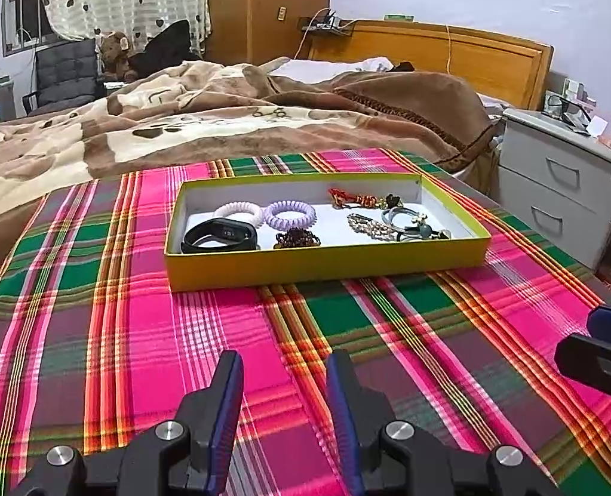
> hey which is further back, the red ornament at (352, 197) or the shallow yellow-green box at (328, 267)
The red ornament.
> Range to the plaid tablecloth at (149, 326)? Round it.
24 cm.
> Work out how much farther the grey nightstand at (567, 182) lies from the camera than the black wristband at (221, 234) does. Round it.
44 cm.
